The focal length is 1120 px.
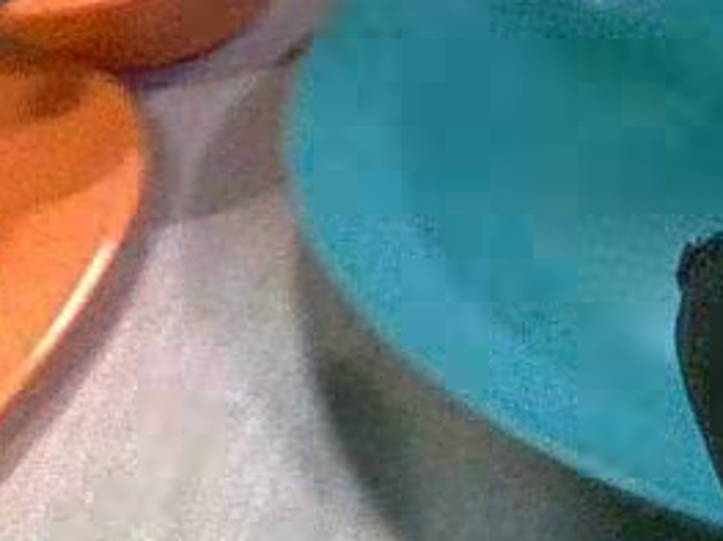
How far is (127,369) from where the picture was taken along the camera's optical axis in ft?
0.75

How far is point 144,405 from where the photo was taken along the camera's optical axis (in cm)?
22.3

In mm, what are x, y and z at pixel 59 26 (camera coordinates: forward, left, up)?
(272, 76, 62)

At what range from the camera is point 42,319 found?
23.5 centimetres

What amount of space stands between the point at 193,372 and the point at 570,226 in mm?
84

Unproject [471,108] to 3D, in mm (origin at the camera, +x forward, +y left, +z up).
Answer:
(254, -24, 37)

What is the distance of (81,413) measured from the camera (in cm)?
22.3

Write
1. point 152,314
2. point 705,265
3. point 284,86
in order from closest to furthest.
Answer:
point 705,265, point 152,314, point 284,86

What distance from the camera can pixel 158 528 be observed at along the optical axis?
0.668 ft

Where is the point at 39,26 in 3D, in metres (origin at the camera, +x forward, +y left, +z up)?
(0.272, 0.081, 0.062)

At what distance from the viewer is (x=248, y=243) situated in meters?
0.25

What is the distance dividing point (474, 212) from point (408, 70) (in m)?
0.04

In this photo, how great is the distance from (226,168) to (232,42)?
57 millimetres

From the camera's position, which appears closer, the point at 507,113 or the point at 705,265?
the point at 705,265

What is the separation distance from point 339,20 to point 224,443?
0.344ft

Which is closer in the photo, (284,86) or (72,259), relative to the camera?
(72,259)

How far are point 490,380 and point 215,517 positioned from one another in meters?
0.06

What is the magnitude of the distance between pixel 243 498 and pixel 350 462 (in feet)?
0.07

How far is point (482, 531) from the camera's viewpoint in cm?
19.7

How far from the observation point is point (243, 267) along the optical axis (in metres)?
0.25

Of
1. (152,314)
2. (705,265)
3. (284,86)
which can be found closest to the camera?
(705,265)

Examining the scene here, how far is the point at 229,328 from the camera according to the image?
235mm

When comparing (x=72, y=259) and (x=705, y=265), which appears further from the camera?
(x=72, y=259)
